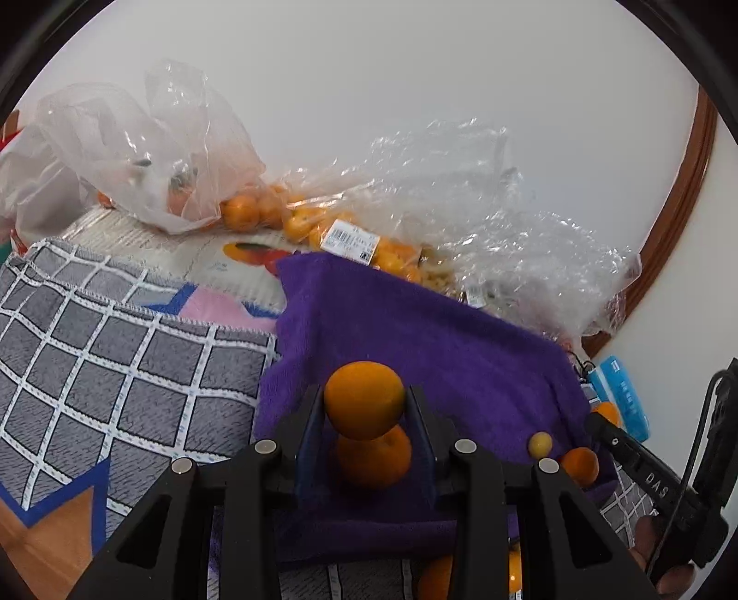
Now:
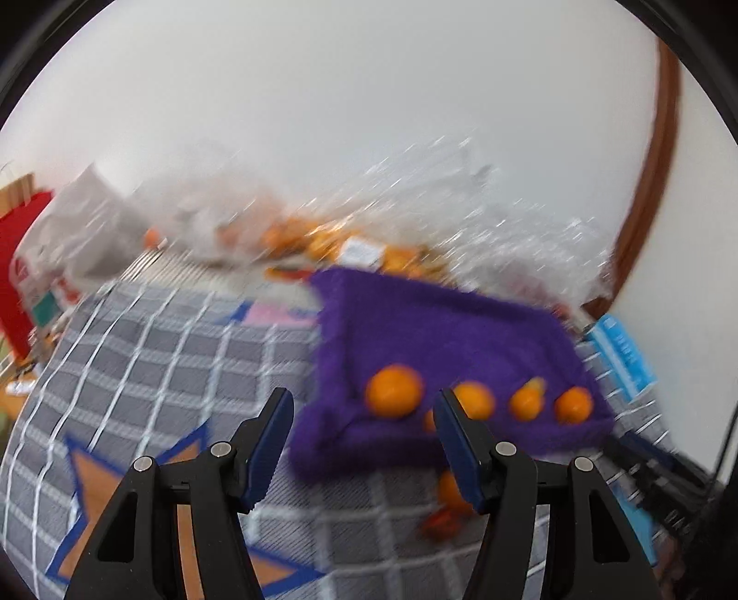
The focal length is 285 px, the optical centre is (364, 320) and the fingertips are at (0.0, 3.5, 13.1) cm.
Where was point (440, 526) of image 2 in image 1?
out of view
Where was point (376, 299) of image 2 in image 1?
[362, 301]
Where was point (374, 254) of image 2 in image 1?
[366, 245]
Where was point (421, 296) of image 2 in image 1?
[420, 306]
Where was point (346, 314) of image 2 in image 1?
[319, 315]
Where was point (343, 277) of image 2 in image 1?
[323, 267]
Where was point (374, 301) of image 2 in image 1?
[359, 303]
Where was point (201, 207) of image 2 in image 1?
[154, 152]
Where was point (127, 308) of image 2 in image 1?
[55, 271]
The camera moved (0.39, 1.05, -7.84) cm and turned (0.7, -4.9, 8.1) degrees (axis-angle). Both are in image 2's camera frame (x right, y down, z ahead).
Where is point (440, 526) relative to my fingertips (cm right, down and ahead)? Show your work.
In image 1: out of view, so can't triangulate
Depth ≈ 14.2 cm
Right of the camera ≈ 4.8 cm
Down from the camera ≈ 13.1 cm
Offset = (right, down, depth) - fingertips = (4.8, 13.1, 14.2) - (0.0, 3.5, 13.1) = (4.8, 9.6, 1.1) cm
Between the fingers? no
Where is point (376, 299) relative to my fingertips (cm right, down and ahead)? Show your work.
In image 1: (362, 301)
Lens distortion: small
With the camera's turn undone = (362, 301) rotated by (-0.7, 4.9, -8.1) degrees = (384, 303)
Parallax in x = 384 - 376 = 8 px, too small to triangulate
Depth ≈ 31.5 cm
Right of the camera = (x - centre x) * depth / focal length = (376 - 364) * 31.5 / 285 = 1.3 cm
Down from the camera = (y - centre y) * depth / focal length = (299 - 320) * 31.5 / 285 = -2.3 cm
Offset = (right, down, depth) - fingertips = (1.3, -2.3, 31.5) - (0.0, 3.5, 13.1) = (1.3, -5.8, 18.4) cm
Between the fingers? no
